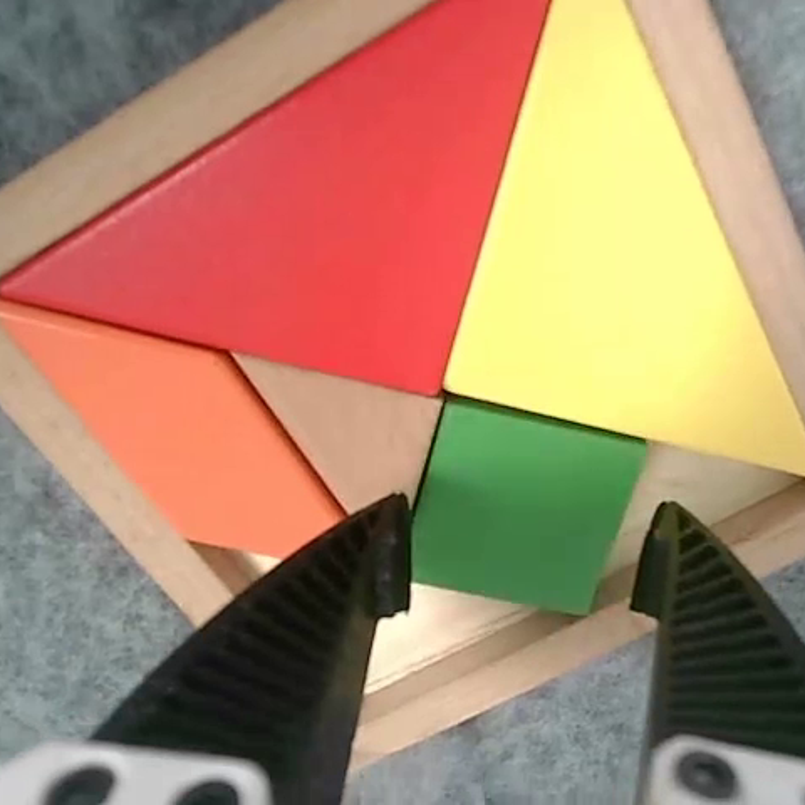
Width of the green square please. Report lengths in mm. Probably around 37 millimetres.
